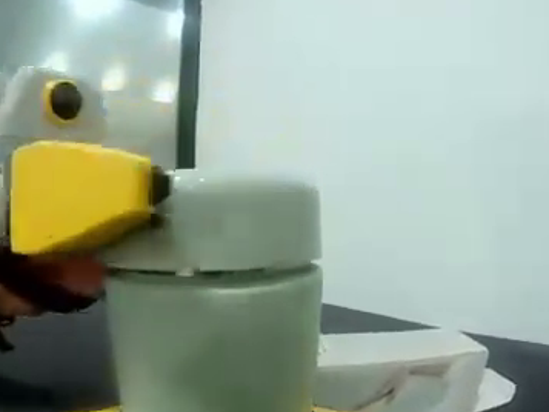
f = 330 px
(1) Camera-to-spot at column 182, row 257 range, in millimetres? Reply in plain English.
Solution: I'd estimate 63 millimetres.
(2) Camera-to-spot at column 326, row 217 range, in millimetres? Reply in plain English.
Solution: I'd estimate 703 millimetres.
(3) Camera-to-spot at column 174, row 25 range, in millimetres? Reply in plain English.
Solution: I'd estimate 1021 millimetres.
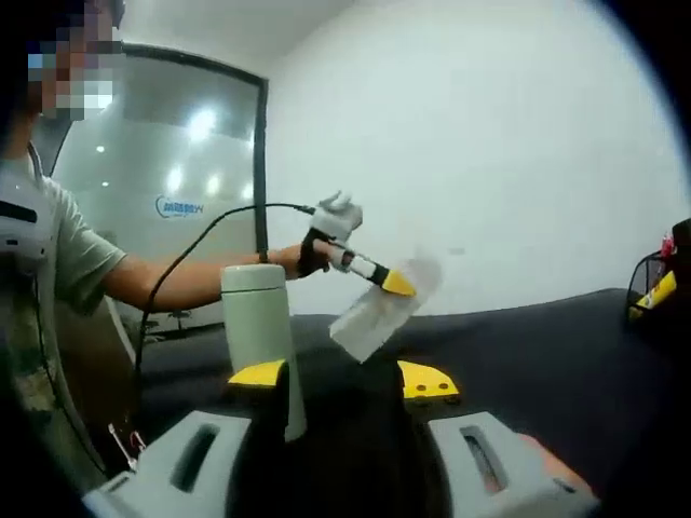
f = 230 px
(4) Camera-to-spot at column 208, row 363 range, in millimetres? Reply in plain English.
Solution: I'd estimate 369 millimetres.
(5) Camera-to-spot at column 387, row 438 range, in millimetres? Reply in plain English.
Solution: I'd estimate 150 millimetres.
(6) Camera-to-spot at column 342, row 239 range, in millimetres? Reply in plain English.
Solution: I'd estimate 315 millimetres.
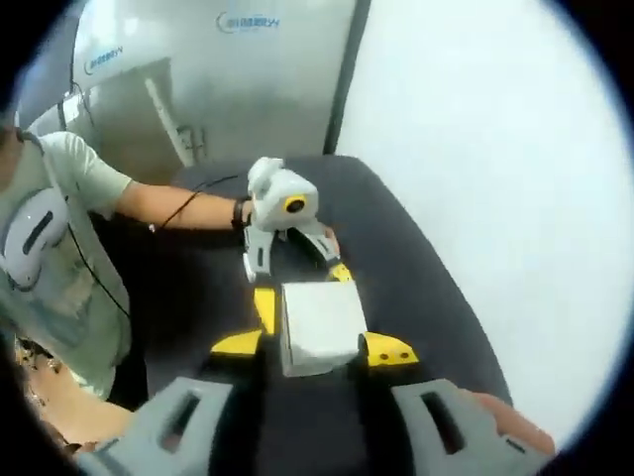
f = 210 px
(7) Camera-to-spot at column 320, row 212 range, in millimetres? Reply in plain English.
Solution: I'd estimate 525 millimetres.
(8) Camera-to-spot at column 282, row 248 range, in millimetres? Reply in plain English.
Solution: I'd estimate 429 millimetres.
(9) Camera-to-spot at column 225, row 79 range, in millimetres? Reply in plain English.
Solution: I'd estimate 590 millimetres.
